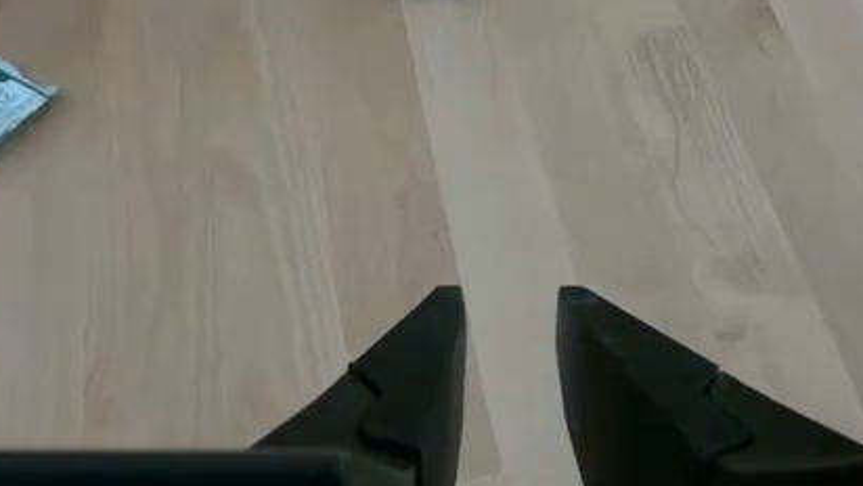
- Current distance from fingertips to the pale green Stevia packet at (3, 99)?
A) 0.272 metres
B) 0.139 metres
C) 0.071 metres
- A
